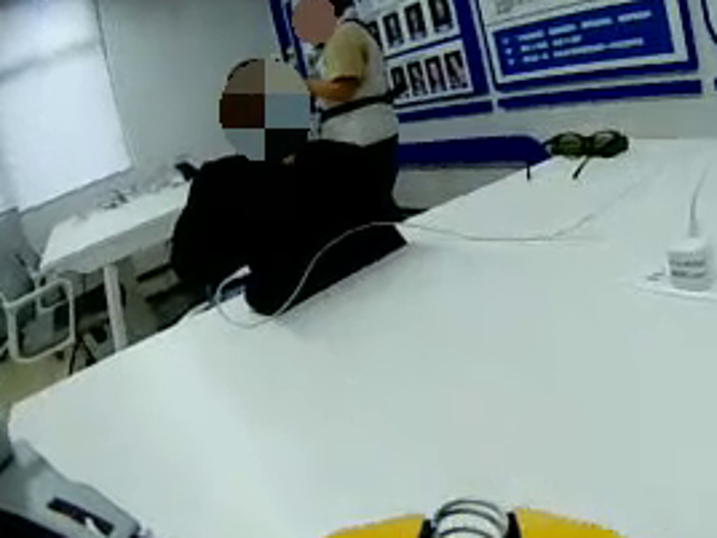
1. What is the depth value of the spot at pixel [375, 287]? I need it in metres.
It's 0.65 m away.
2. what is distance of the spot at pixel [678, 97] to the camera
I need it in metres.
It's about 1.99 m away.
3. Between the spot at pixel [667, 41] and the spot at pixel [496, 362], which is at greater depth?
I think the spot at pixel [667, 41].
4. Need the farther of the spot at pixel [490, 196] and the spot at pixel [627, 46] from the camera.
The spot at pixel [627, 46], I'd say.
